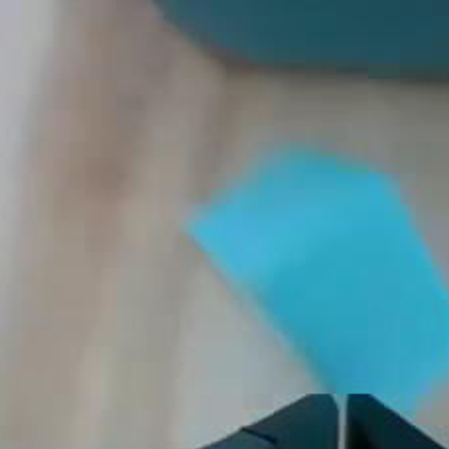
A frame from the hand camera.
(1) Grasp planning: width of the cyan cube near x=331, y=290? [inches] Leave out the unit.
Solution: 1.4
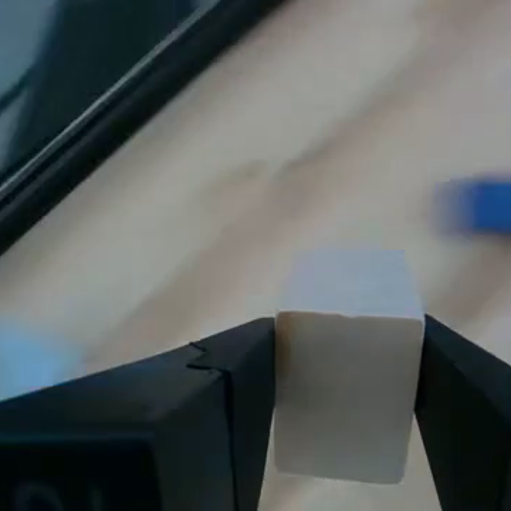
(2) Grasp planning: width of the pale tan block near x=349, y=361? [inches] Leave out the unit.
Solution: 1.1
